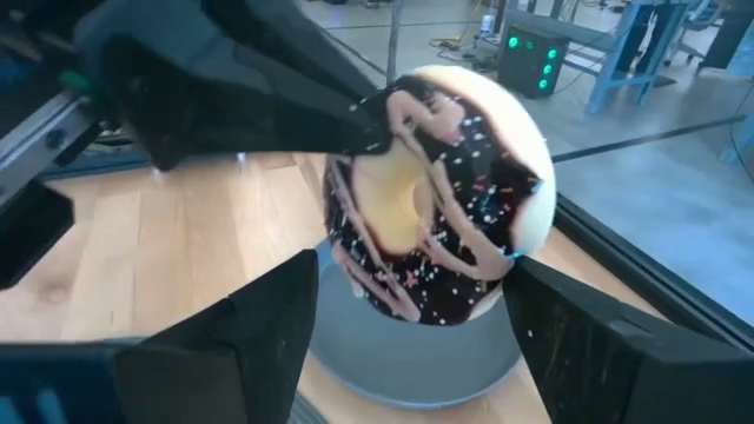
Using the gripper's own axes, the move from the fingertips to the donut located at column 441, row 205 is 0.6 cm to the right, 2.1 cm up and 0.2 cm forward.
